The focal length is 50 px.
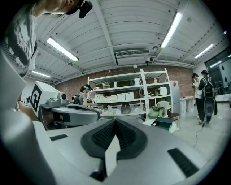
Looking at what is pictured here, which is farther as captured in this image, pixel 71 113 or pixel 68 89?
pixel 68 89

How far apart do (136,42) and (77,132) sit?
7.514ft

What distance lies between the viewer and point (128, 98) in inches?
64.62

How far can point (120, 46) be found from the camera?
1601 mm

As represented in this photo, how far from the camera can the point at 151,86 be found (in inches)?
75.96

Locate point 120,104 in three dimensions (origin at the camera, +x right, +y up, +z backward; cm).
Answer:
(18.3, -47.4, -188.9)

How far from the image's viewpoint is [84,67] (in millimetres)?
2584

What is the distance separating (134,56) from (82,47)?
6.302 feet

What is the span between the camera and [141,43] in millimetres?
1247

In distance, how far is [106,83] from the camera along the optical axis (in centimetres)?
185.4

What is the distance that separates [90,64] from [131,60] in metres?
1.923

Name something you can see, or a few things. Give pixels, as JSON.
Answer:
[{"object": "box", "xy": [167, 123]}]

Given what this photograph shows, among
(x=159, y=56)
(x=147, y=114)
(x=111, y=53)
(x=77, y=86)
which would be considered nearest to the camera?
(x=147, y=114)

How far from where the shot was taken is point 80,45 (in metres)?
1.267

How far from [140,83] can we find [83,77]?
2846 millimetres

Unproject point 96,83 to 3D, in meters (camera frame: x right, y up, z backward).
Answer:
(-0.791, 0.336, -2.229)

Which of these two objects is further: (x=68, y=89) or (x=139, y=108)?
(x=68, y=89)

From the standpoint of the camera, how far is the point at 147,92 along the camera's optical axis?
151.8 centimetres
